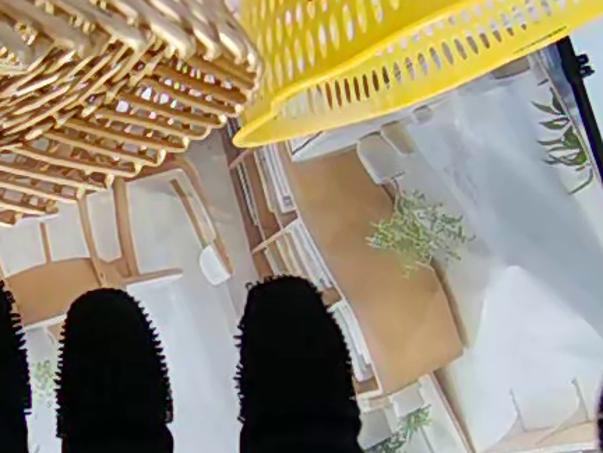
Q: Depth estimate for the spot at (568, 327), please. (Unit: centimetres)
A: Close to 117.5 centimetres.
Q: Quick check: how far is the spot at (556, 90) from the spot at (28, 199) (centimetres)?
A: Around 113.8 centimetres, point to point.
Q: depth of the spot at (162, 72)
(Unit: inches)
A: About 11.2 inches from the camera.
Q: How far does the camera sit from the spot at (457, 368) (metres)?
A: About 1.101 metres from the camera.
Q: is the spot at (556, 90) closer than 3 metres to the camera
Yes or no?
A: Yes.
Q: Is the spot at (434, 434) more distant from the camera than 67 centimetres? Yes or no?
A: Yes.
